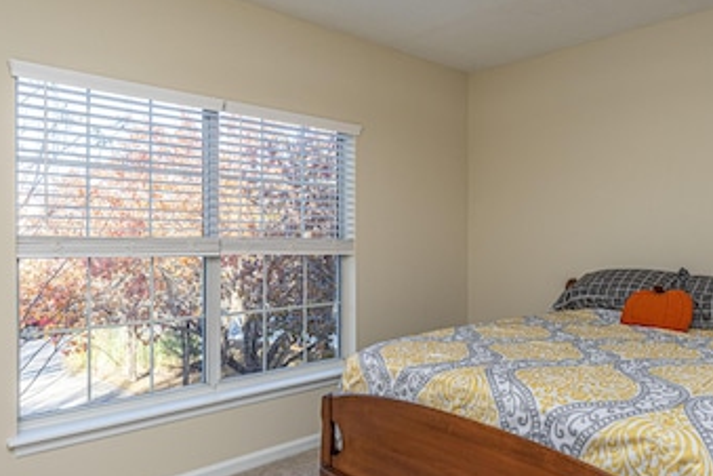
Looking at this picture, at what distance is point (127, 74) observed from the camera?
2.56 meters

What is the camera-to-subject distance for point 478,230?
4.08 metres

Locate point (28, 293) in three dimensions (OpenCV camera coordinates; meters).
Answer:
(-1.36, 0.23, 2.42)

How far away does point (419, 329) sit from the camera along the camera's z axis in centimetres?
381

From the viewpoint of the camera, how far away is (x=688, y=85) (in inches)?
119

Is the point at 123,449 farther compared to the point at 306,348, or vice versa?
the point at 306,348

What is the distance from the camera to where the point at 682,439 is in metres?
1.28

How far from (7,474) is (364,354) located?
58.1 inches

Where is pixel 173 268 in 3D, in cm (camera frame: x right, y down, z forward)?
(-88, 14, 280)

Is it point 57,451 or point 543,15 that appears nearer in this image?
point 57,451

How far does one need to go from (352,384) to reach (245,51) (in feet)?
5.91

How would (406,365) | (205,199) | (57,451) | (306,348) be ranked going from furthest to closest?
(306,348) > (205,199) > (57,451) > (406,365)

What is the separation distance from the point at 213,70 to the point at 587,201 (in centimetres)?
232

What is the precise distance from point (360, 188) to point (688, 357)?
1993 mm

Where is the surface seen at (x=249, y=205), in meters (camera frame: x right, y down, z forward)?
(-0.56, -0.18, 3.01)

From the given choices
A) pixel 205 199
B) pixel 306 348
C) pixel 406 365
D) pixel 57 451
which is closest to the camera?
pixel 406 365

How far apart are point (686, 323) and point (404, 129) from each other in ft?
6.59

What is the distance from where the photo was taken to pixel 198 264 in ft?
9.45

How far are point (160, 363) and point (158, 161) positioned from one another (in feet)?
3.19

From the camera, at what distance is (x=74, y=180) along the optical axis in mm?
2456

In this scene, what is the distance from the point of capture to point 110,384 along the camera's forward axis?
2675 millimetres

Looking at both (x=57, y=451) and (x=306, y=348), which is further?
(x=306, y=348)

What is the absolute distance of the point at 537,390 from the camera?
63.4 inches
